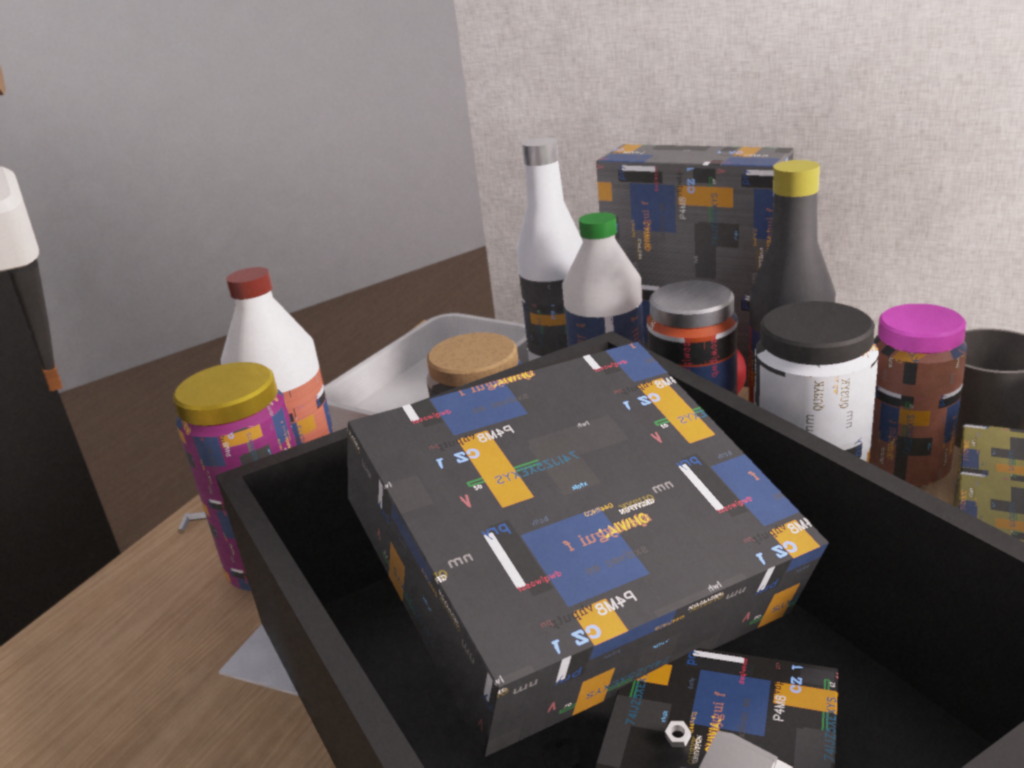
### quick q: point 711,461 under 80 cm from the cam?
Yep.

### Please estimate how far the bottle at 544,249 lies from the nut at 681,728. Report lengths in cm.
Close to 47.0 cm.

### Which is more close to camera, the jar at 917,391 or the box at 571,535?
The box, I think.

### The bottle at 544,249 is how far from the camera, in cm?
Somewhere near 79.4 cm.

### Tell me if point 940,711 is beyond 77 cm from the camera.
Nope.

